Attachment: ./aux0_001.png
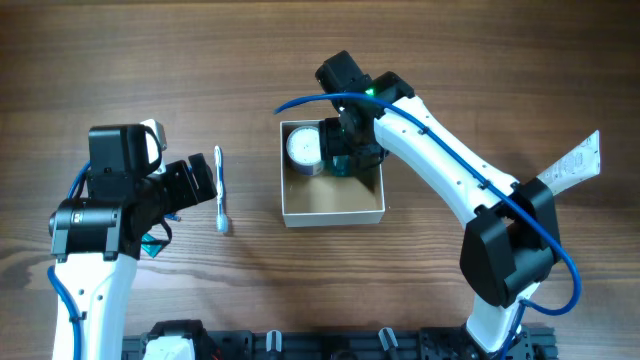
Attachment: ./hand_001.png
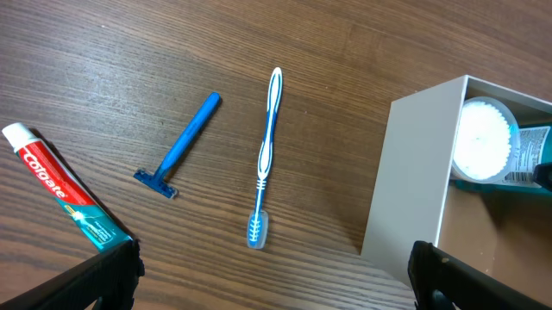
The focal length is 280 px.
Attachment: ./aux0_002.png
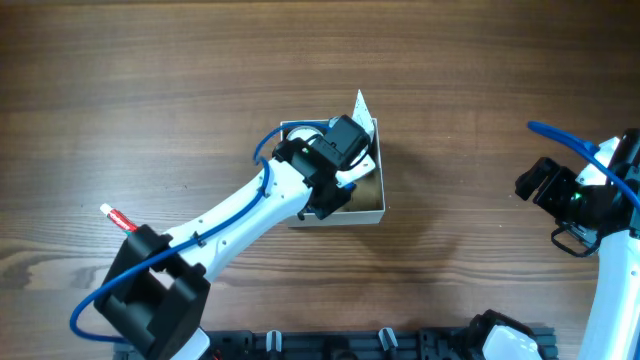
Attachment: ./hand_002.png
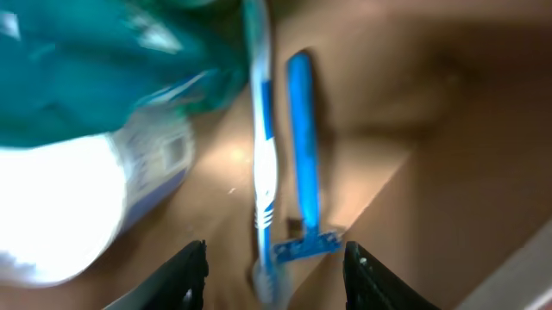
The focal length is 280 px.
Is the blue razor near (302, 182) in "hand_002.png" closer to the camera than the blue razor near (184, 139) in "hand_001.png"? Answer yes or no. Yes.
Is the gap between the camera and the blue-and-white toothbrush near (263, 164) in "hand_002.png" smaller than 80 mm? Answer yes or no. No.
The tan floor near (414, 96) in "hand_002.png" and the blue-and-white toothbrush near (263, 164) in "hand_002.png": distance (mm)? 91
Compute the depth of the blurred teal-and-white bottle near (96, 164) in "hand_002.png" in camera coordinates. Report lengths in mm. 96
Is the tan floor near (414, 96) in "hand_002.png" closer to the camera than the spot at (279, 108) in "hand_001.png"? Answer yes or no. Yes.
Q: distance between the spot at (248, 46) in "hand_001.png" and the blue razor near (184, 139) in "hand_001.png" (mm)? 121
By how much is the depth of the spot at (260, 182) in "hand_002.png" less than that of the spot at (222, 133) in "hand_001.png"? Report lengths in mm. 119
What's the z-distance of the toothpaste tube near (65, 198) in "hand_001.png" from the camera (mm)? 244
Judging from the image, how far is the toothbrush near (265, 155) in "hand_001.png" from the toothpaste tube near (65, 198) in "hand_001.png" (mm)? 183
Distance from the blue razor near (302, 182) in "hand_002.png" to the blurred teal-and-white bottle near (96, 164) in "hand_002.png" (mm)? 105
